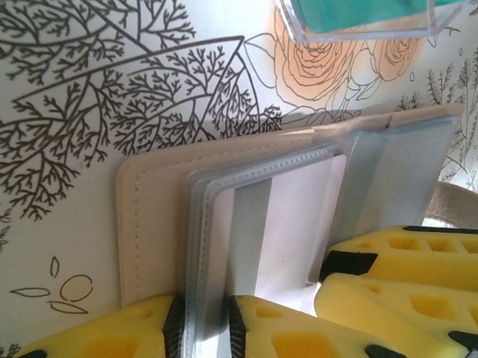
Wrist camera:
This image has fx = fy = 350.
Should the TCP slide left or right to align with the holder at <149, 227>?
That's left.
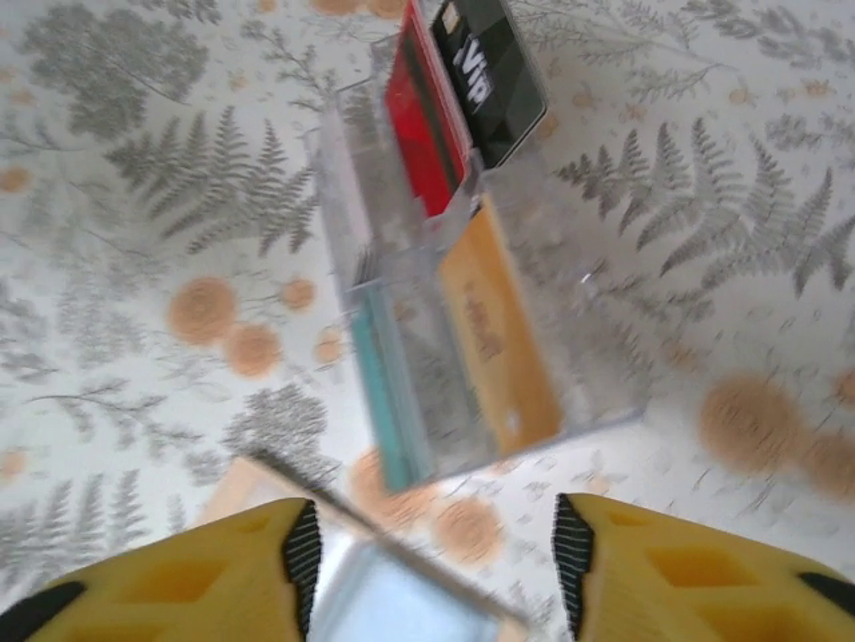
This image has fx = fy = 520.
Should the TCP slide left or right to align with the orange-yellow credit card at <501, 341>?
That's right.
